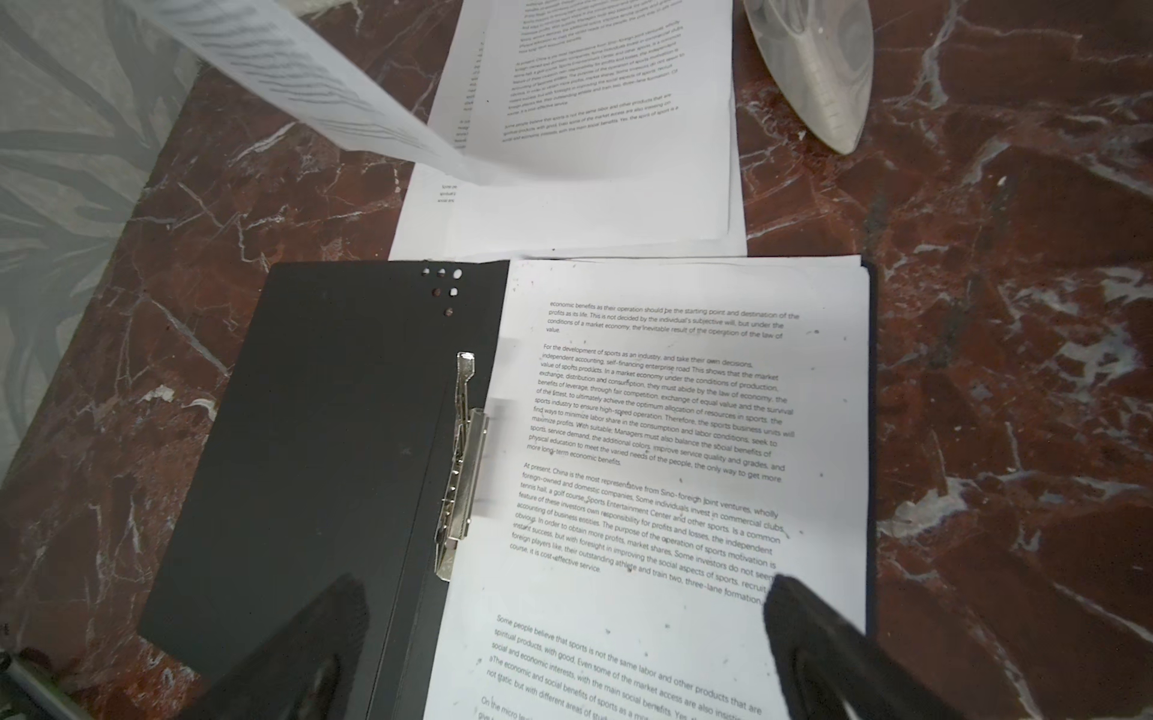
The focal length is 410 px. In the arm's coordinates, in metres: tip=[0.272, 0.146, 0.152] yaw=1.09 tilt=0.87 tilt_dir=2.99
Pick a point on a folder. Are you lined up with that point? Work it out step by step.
Folder: pixel (325, 449)
Where the gripper would land if lowered straight down: (648, 550)
Offset right in the picture ≈ -0.239 m
Offset up in the picture ≈ 0.062 m
Picture right, in the arm's axes = (cos(yaw), sin(yaw)) = (cos(1.09), sin(1.09)) = (0.462, 0.887)
Picture up, in the arm's axes = (-sin(yaw), cos(yaw)) = (-0.887, 0.462)
Move = offset right × picture right + offset up × picture up = -0.239 × (0.462, 0.887) + 0.062 × (-0.887, 0.462) = (-0.165, -0.183) m
Goal = tip + move = (0.272, 0.146) + (-0.165, -0.183) = (0.107, -0.037) m
Length of the move = √((-0.165)² + (-0.183)²) = 0.246 m
Lined up (within 0.02 m)? 0.246 ≥ 0.02, so no
